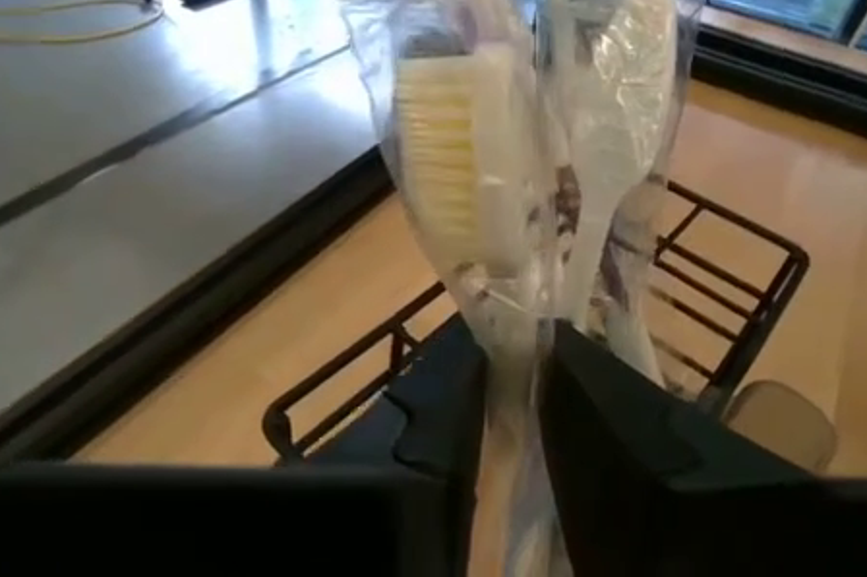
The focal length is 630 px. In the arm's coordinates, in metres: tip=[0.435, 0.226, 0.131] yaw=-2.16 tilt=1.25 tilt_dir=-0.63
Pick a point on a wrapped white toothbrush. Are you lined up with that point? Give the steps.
Wrapped white toothbrush: at (451, 151)
Spot straight below the gripper: (507, 343)
Offset right in the image ~ -0.012 m
Offset up in the image ~ 0.011 m
Image right, in the arm's axes = (cos(yaw), sin(yaw)) = (cos(-2.16), sin(-2.16)) = (-0.556, -0.831)
Image up, in the arm's axes = (-sin(yaw), cos(yaw)) = (0.831, -0.556)
Move = offset right * image right + offset up * image up = -0.012 * (-0.556, -0.831) + 0.011 * (0.831, -0.556) = (0.016, 0.004) m
New position = tip + move = (0.435, 0.226) + (0.016, 0.004) = (0.451, 0.230) m
Length of the move = sqrt(0.016**2 + 0.004**2) = 0.016 m
Lined up (within 0.02 m)? 0.016 < 0.02, so yes
